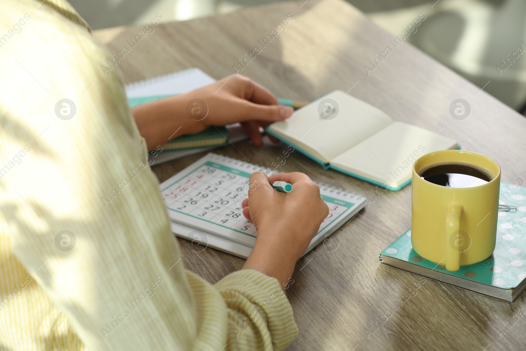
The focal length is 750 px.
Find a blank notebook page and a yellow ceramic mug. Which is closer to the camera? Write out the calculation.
Blank notebook page: at (391, 152), depth ≈ 79.7 cm
Yellow ceramic mug: at (455, 212), depth ≈ 60.9 cm
Comparison: 60.9 < 79.7
Answer: yellow ceramic mug
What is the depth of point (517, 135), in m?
0.81
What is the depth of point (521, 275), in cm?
62.1
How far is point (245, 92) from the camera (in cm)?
88.2
